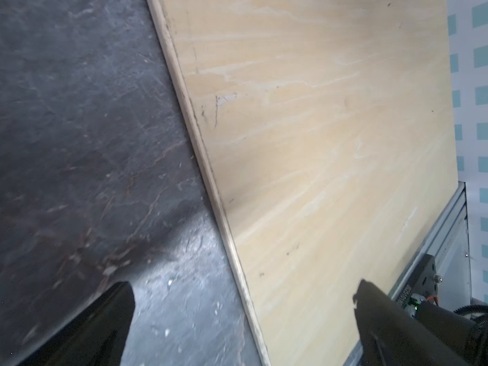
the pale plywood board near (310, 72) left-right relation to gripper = right
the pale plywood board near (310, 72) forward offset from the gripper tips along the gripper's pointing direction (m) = 0.116
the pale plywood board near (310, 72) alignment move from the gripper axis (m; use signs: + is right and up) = 0.050, 0.068
